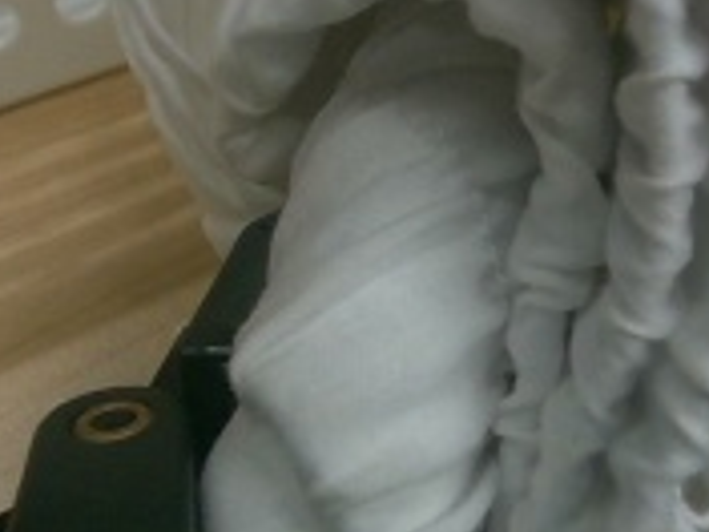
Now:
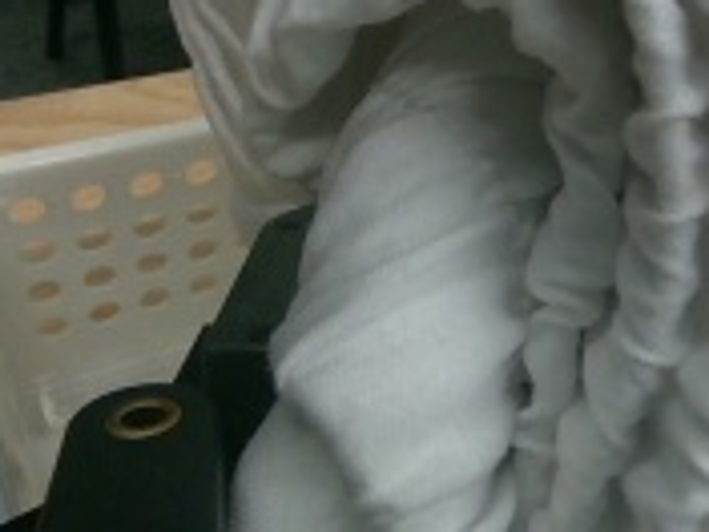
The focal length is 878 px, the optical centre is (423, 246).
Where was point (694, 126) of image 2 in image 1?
moved
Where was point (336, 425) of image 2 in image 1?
moved
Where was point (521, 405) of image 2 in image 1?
moved
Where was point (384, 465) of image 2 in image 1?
moved
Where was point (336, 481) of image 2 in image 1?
moved
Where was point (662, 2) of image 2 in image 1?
moved
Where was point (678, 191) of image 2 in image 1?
moved
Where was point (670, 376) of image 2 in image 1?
moved
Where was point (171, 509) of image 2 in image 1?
on the gripper
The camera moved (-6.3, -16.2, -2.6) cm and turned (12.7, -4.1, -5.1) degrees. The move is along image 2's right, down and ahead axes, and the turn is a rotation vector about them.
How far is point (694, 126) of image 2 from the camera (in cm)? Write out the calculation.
In image 1: it moved, so can't triangulate
Depth by eye ≈ 6.0 cm
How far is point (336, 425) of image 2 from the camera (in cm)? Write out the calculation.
In image 1: it moved, so can't triangulate
Depth by eye ≈ 7.0 cm
